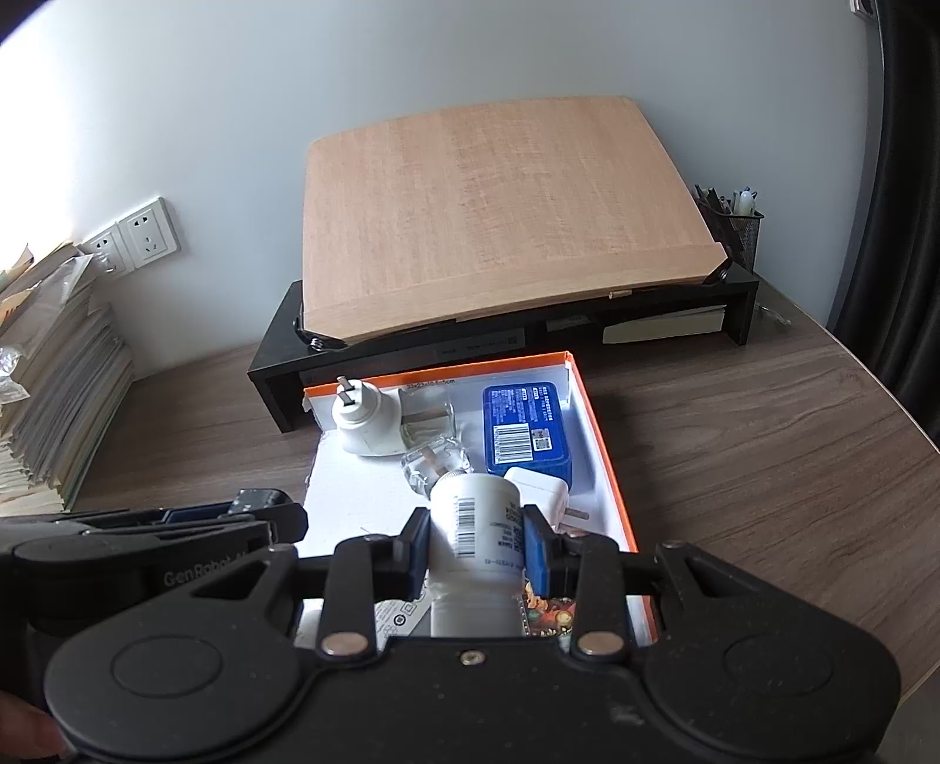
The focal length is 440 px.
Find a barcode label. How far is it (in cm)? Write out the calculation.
Position in the image: (510, 439)
Edges: (494, 445), (530, 441)
Span in the image = √((530 - 494)² + (445 - 441)²) = 36 px
Real span ≈ 2.5 cm
Distance from the camera = focal length · real span / span in the image = 440 · 2.5 / 36 = 30.6 cm
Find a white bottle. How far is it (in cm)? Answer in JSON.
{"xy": [474, 566], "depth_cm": 11.4}
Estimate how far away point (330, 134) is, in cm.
40.6
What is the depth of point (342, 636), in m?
0.058
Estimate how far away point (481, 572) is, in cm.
11.3
